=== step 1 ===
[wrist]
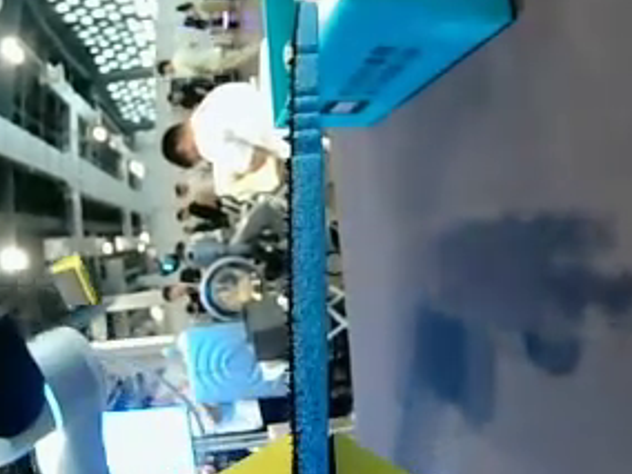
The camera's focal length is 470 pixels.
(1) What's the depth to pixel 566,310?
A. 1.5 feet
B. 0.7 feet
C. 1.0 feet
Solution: C.
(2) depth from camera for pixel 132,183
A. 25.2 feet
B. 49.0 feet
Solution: A.
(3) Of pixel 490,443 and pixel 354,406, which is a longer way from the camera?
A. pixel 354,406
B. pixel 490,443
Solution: A.
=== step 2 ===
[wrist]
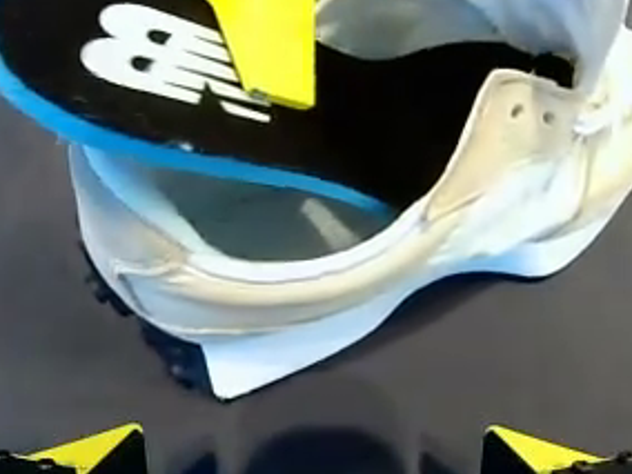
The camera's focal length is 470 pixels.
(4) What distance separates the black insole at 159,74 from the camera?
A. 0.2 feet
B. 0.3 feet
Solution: B.
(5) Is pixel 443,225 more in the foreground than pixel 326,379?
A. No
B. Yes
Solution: B.
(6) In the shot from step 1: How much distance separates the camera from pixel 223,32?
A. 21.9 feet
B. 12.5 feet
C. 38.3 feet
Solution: A.
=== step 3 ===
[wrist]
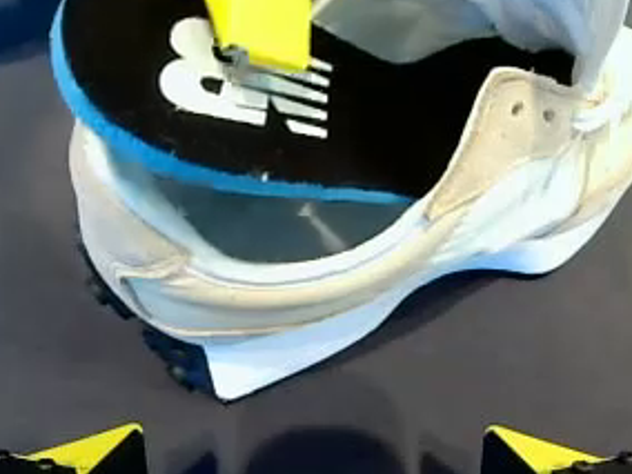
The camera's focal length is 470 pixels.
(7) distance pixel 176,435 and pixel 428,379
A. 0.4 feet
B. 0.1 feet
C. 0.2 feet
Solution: A.
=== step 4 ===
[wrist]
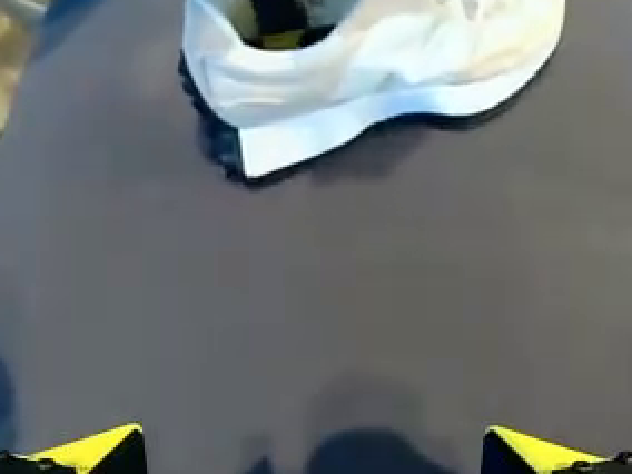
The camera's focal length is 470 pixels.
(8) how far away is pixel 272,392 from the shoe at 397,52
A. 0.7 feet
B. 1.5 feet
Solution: A.
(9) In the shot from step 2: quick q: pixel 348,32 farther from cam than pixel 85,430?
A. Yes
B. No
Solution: B.
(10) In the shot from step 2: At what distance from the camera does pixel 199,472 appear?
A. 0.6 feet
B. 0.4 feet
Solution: A.
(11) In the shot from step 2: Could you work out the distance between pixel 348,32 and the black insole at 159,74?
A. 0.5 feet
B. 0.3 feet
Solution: B.
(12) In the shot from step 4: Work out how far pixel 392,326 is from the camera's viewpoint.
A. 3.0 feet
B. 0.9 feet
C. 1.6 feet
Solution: B.
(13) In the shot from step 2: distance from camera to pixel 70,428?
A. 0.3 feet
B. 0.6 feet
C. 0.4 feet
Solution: B.
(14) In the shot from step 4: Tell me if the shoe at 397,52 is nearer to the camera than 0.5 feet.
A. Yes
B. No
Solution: B.
